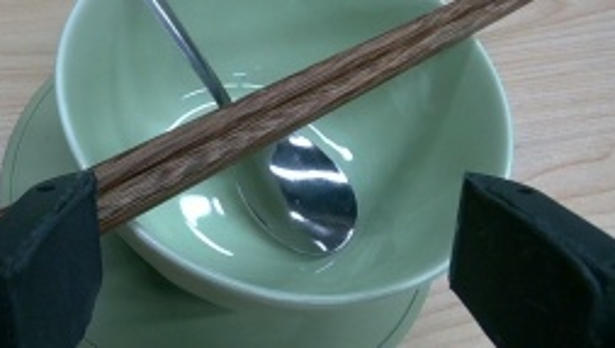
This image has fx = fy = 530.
Q: Estimate depth: the spot at (380,27). Use mm.
A: 182 millimetres.
Q: I want to know how far the spot at (487,127) is from the camera. Use mm.
A: 156 millimetres.
Q: How far does the spot at (229,193) lie from the point of view of this shot (mm)?
A: 175 millimetres.
